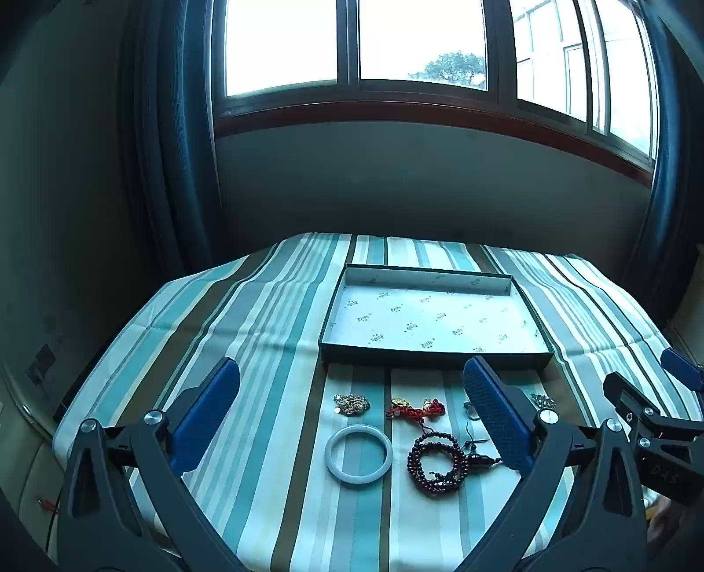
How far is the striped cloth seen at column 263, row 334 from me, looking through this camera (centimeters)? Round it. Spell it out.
Thirty-nine centimetres.
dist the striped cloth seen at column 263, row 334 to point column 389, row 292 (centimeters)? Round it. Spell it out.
Twenty-three centimetres.
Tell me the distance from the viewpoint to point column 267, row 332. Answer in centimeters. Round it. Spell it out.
Forty centimetres.
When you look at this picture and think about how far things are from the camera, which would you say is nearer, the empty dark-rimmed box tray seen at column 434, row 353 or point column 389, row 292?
The empty dark-rimmed box tray seen at column 434, row 353.
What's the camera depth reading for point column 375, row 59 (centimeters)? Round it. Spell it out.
Seventy-four centimetres.
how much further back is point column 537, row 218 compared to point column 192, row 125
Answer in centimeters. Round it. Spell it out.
Twenty centimetres.
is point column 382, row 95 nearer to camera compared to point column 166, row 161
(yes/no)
No.
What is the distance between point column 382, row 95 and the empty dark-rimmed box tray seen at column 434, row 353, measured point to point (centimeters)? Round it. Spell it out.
Eighty-three centimetres.
